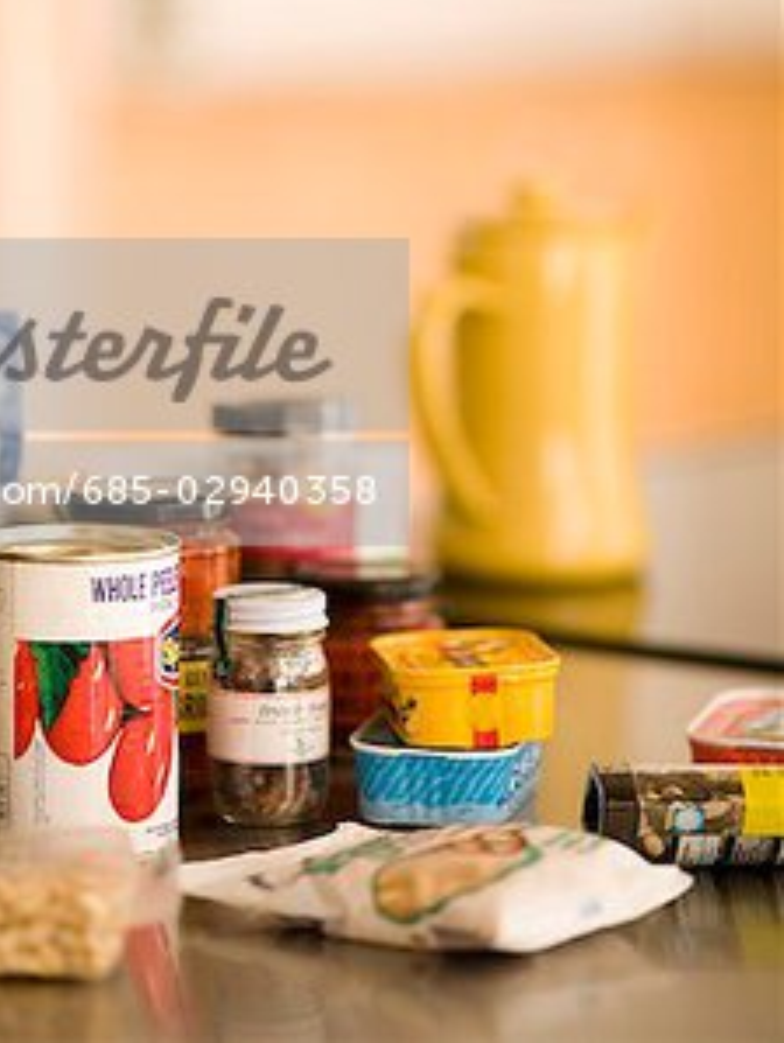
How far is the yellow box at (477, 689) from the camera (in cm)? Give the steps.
Opposite edges: (380, 687), (556, 687)
Physical size ≈ 6.5 cm
Apparent size = 556 − 380 = 176 px
Focal length ≈ 4190 px
Distance from the camera = focal length × physical size / apparent size = 4190 × 6.5 / 176 = 154.7 cm
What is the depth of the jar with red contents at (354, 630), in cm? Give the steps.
Opposite edges: (343, 563), (343, 746)
Physical size ≈ 7.3 cm
Apparent size = 746 − 563 = 183 px
Distance from the camera = focal length × physical size / apparent size = 4190 × 7.3 / 183 = 167.1 cm
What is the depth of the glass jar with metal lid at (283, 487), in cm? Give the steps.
Opposite edges: (283, 400), (283, 576)
Physical size ≈ 7.3 cm
Apparent size = 576 − 400 = 176 px
Distance from the camera = focal length × physical size / apparent size = 4190 × 7.3 / 176 = 173.8 cm
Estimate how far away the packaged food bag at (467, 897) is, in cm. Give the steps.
Opposite edges: (181, 887), (692, 887)
Physical size ≈ 17.4 cm
Apparent size = 692 − 181 = 511 px
Distance from the camera = focal length × physical size / apparent size = 4190 × 17.4 / 511 = 142.7 cm
